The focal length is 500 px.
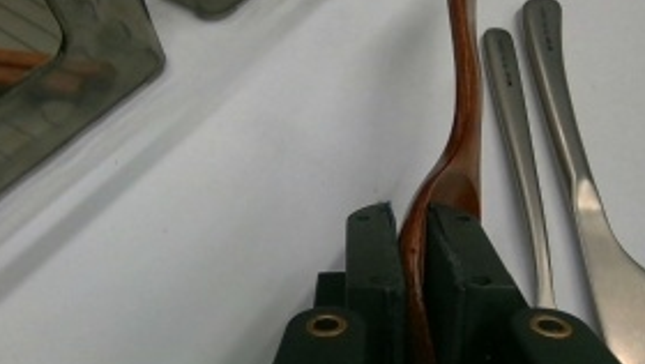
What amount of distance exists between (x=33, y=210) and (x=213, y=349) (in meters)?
0.08

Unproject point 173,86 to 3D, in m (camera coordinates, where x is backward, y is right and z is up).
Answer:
(-0.209, -0.059, 0.038)

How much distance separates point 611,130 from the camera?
0.611 feet

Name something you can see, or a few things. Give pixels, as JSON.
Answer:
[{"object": "wooden spoon", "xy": [457, 111]}]

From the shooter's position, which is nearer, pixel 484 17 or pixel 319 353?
pixel 319 353

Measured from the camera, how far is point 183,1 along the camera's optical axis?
23.2 centimetres

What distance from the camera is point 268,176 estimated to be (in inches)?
7.13

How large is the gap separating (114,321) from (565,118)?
17.1cm

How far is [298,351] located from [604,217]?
138mm

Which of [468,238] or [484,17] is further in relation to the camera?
[484,17]

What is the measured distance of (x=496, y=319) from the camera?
73mm

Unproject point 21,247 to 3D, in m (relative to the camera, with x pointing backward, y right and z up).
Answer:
(-0.169, -0.097, -0.022)

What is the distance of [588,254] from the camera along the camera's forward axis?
0.498 ft

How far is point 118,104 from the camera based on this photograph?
204 millimetres

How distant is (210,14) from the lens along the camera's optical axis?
229 mm

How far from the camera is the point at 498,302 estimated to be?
72 mm

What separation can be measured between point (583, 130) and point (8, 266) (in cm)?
20.8

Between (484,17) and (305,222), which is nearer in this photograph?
(305,222)
